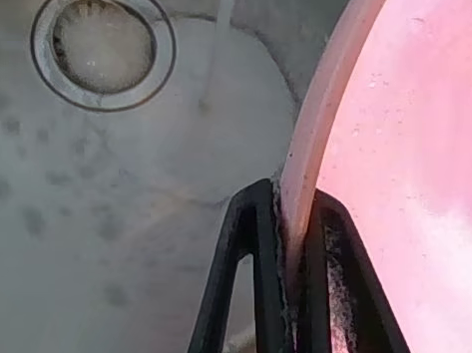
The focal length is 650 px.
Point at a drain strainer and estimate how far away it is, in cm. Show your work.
Pixel: (101, 43)
Edge pixels: (31, 45), (174, 45)
Size in pixels = 174 - 31 = 143 px
True size ≈ 11.7 cm
Distance from the camera = focal length · true size / size in pixels = 650 · 11.7 / 143 = 53.2 cm
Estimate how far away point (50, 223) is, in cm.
49.6
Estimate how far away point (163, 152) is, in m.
0.529
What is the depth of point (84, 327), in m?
0.484
